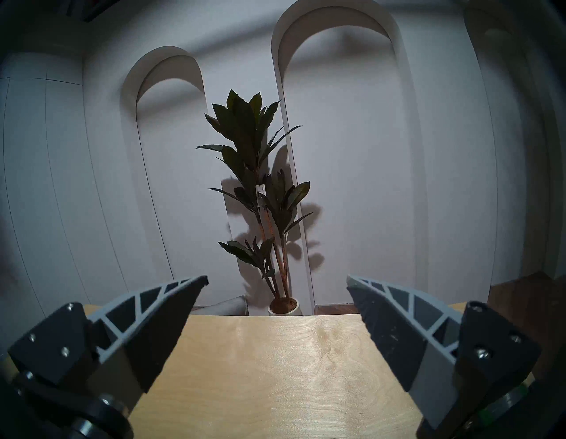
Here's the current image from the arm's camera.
the surface at (x=272, y=219) depth (m) = 1.39
shallower of the surface at (x=479, y=176) and the surface at (x=109, y=56) = surface at (x=479, y=176)
farther of the surface at (x=231, y=84) and the surface at (x=178, y=56) = surface at (x=178, y=56)
